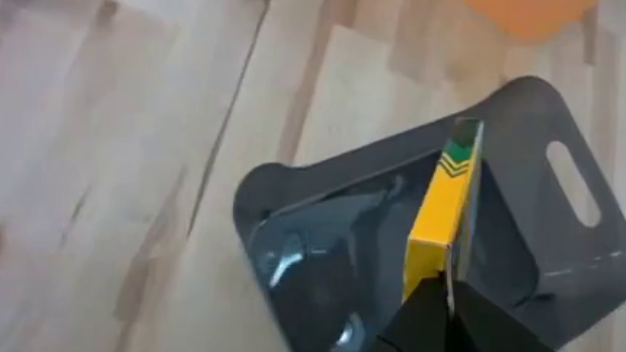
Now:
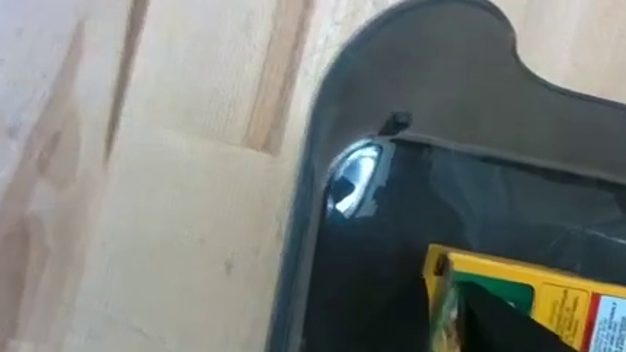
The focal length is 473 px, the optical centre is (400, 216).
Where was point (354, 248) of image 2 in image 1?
[315, 280]
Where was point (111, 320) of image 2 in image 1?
[184, 317]
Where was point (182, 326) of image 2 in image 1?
[221, 322]
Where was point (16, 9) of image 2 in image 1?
[153, 162]
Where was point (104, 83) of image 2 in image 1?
[191, 197]
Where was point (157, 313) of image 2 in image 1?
[209, 314]
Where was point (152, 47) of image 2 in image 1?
[215, 180]
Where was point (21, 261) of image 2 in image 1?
[142, 283]
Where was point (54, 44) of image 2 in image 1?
[169, 178]
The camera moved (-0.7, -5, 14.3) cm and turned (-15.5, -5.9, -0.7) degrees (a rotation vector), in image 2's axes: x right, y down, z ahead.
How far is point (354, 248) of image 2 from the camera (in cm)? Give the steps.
In image 1: (315, 280)
Lens distortion: small
With the camera's turn undone = (315, 280) rotated by (15.5, 5.9, 0.7) degrees = (365, 150)
Parallax in y = 150 - 248 = -98 px
Pixels from centre = 150 - 216 = -66 px
Depth = (focal length * move down - pixels from centre * move ahead) / parallax = (473 * (-5) - (-66) * 14.3) / (-98) = (-2365 - (-943.8)) / (-98) = -1421.2 / (-98) = 14.5 cm
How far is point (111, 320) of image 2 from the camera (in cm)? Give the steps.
In image 1: (184, 317)
Lens distortion: small
With the camera's turn undone = (184, 317) rotated by (15.5, 5.9, 0.7) degrees = (244, 184)
Parallax in y = 184 - 320 = -136 px
Pixels from centre = 184 - 216 = -32 px
Depth = (focal length * move down - pixels from centre * move ahead) / parallax = (473 * (-5) - (-32) * 14.3) / (-136) = (-2365 - (-457.6)) / (-136) = -1907.4 / (-136) = 14.0 cm
